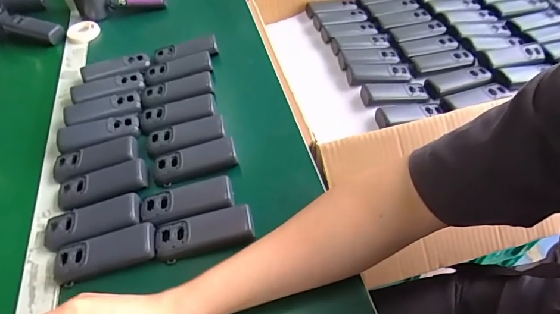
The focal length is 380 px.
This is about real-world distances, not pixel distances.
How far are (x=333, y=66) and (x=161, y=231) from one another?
42.5 cm

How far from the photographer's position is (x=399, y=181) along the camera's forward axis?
347mm

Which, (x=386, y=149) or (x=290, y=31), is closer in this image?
(x=386, y=149)

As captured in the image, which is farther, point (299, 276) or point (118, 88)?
point (118, 88)

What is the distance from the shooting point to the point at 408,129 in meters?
0.500

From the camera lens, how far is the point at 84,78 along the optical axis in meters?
0.572

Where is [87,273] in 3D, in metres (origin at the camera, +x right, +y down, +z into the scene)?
(-0.197, 0.119, 0.386)

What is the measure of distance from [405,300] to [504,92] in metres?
0.349

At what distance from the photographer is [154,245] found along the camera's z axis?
0.394 m

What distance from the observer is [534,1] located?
729 millimetres

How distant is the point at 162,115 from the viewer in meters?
0.516

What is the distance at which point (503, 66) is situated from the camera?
616mm

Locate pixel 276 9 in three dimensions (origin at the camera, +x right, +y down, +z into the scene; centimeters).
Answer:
(-0.7, -30.6, 78.2)

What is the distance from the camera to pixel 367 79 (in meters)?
0.624

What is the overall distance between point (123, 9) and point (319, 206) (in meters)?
0.586

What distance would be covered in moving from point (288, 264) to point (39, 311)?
0.255m

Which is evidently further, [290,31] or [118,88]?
[290,31]

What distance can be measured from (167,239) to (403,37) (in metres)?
0.542

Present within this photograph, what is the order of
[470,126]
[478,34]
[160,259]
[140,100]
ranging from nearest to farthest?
[470,126], [160,259], [140,100], [478,34]

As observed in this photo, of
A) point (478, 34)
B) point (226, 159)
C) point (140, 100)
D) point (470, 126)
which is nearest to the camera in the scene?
point (470, 126)

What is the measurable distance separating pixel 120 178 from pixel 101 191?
26mm

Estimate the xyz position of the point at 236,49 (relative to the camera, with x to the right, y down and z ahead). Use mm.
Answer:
(-71, -178, 624)

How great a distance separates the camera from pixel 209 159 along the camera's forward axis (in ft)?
1.524
